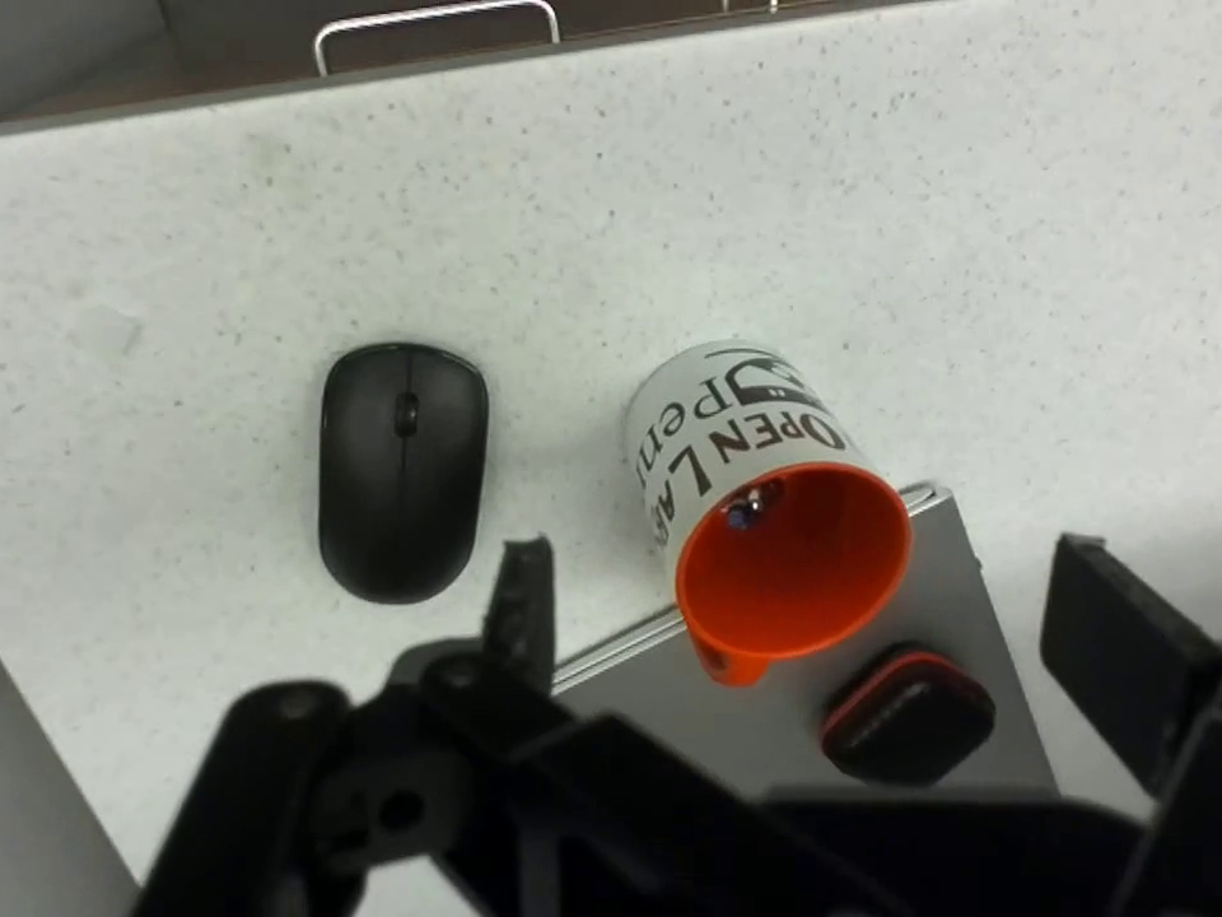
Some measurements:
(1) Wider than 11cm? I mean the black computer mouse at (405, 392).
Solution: No
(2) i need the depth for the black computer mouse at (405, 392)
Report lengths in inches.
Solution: 13.7in from the camera.
